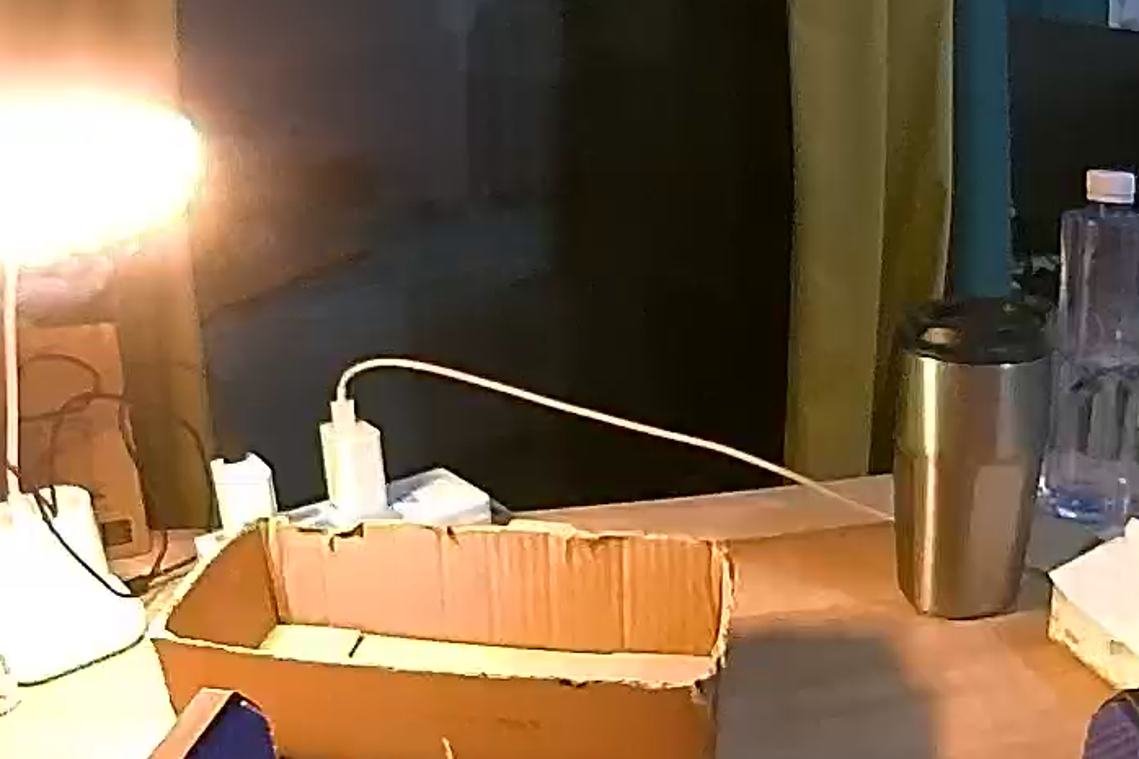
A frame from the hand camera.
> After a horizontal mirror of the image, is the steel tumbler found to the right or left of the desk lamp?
left
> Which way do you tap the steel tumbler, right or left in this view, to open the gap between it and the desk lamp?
right
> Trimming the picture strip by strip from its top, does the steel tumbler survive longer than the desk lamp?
yes
